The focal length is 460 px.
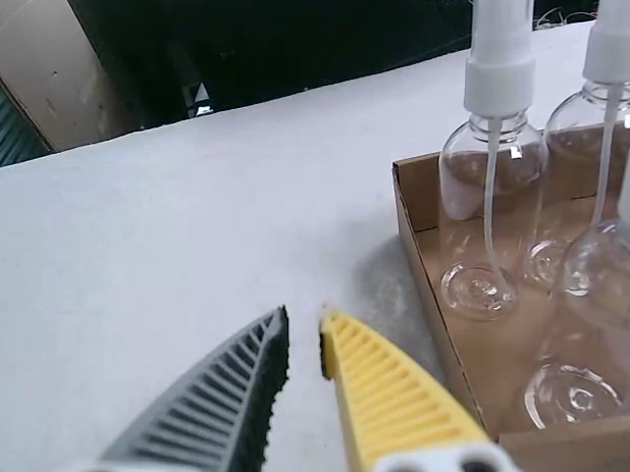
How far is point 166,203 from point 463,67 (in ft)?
1.195

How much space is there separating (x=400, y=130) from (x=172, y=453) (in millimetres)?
421

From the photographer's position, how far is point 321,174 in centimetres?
43.3

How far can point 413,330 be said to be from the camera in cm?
29.2

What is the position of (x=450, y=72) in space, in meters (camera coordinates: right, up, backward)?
(0.155, 0.187, -0.527)

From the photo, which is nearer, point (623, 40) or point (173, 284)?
point (623, 40)

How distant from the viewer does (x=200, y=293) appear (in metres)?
0.352

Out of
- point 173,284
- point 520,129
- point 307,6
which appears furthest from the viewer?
point 307,6

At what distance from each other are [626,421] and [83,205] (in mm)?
473

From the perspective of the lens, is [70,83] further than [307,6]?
Yes

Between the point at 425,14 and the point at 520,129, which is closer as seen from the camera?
the point at 520,129

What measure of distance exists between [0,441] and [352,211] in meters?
0.291

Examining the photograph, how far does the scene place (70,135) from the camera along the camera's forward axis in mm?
1858

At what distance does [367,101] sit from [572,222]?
0.926 ft

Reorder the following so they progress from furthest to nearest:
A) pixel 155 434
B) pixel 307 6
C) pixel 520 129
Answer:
pixel 307 6 > pixel 520 129 > pixel 155 434

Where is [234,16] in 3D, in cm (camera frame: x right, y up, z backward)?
(-11.9, 32.6, -69.0)

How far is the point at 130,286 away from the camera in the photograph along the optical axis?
0.372m

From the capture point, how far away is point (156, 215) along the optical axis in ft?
1.429

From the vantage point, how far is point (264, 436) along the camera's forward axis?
0.317 ft

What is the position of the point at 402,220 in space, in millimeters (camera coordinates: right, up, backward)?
(60, 11, -318)

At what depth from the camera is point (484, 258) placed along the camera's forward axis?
0.262 m

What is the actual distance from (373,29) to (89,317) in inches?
21.78

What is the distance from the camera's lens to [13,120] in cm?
160.4
